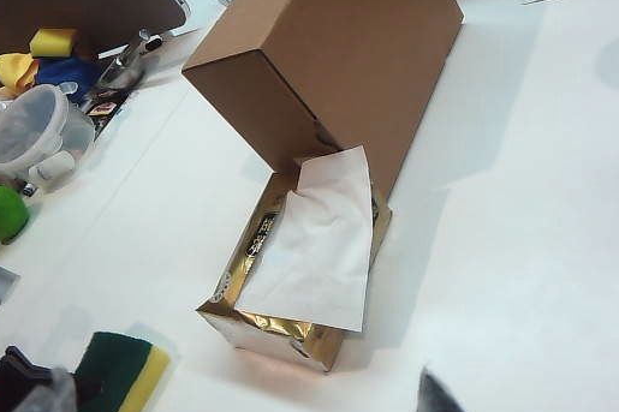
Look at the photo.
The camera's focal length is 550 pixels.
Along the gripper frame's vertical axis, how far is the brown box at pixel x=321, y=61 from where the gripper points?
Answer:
Down: 6 cm
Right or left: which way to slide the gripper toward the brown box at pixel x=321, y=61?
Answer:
Right
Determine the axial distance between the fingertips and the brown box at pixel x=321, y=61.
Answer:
31 cm
